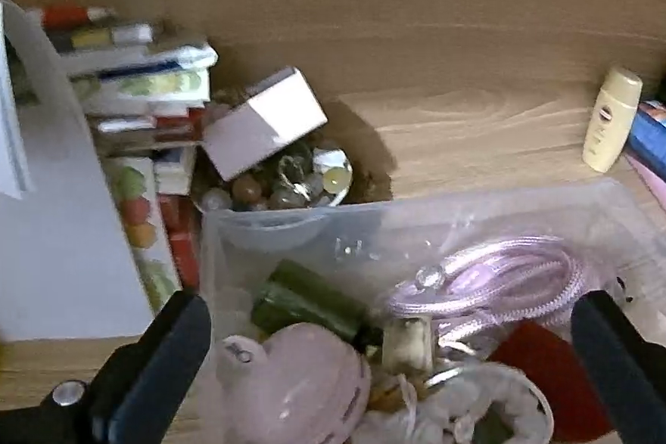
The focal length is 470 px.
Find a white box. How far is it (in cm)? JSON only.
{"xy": [271, 121], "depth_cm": 25.7}
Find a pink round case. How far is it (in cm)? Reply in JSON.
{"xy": [301, 397], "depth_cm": 15.6}
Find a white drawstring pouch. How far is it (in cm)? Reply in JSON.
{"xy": [468, 427], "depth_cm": 14.8}
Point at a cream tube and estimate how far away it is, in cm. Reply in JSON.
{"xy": [611, 117], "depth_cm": 39.3}
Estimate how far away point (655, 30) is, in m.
0.408
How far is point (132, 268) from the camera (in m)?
0.214
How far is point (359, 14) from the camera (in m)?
0.313
